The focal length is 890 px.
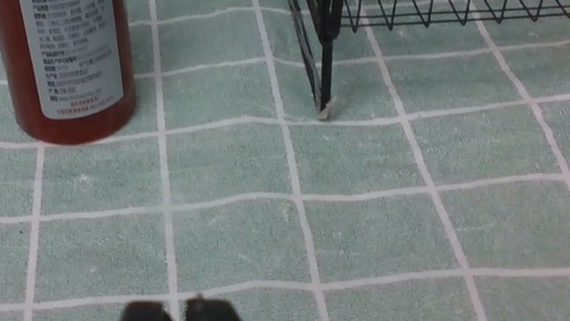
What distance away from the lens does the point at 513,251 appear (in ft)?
1.041

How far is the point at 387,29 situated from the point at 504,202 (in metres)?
0.114

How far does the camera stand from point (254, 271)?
0.986ft

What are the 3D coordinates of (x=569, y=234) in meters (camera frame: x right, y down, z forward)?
(0.097, 0.025, 0.326)

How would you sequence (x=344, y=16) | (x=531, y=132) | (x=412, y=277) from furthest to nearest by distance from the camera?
(x=344, y=16) > (x=531, y=132) > (x=412, y=277)

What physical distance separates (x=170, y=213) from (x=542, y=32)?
0.664ft

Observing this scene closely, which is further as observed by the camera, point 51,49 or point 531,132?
point 531,132

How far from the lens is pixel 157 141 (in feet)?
1.141

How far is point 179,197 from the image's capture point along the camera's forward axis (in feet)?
1.065

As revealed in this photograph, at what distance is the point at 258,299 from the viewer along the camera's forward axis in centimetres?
29.2

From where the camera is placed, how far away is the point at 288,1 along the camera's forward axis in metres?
0.430

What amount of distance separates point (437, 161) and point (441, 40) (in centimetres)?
8.5

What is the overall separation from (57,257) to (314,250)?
0.289ft

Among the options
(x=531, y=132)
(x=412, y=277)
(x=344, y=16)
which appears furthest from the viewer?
(x=344, y=16)

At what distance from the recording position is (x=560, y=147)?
1.185ft

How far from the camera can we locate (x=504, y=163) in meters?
0.352

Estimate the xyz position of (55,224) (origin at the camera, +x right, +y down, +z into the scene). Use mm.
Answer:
(-81, 23, 310)

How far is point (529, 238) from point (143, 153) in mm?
141

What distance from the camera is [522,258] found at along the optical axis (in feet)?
1.034

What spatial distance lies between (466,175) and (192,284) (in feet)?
0.379

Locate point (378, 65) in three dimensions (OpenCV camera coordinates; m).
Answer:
(0.040, -0.041, 0.395)

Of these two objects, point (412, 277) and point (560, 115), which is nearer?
point (412, 277)
